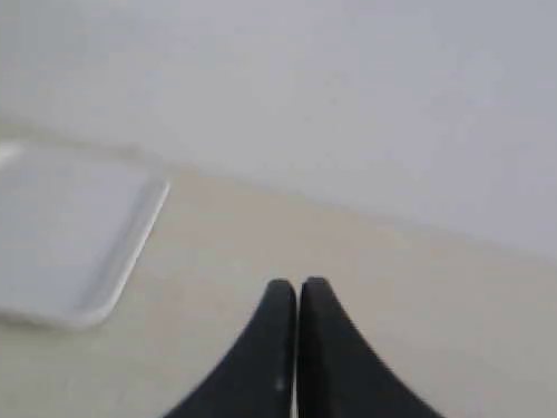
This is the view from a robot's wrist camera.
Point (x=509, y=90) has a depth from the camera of 0.605 m.
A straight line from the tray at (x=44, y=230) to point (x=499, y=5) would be 0.499 m long.
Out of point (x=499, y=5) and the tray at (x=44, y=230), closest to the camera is the tray at (x=44, y=230).
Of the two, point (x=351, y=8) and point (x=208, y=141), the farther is point (x=208, y=141).
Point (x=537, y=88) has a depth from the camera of 0.599 m.
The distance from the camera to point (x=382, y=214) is 0.651 m.
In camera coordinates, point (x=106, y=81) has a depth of 0.682 m.
